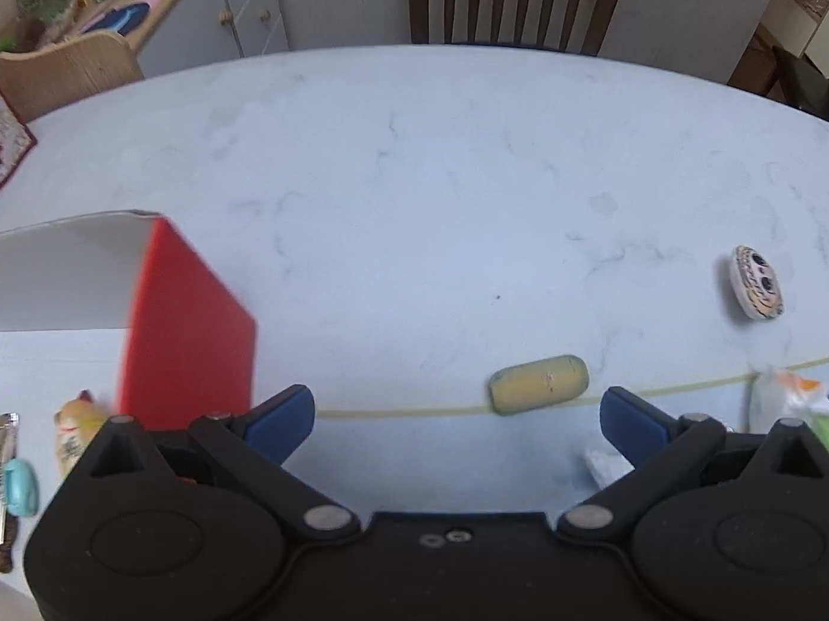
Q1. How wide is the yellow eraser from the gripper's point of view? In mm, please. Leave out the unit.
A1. 25

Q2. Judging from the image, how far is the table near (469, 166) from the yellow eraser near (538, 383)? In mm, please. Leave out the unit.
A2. 159

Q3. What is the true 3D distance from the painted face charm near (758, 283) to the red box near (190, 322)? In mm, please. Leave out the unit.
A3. 310

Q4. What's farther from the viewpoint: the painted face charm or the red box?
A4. painted face charm

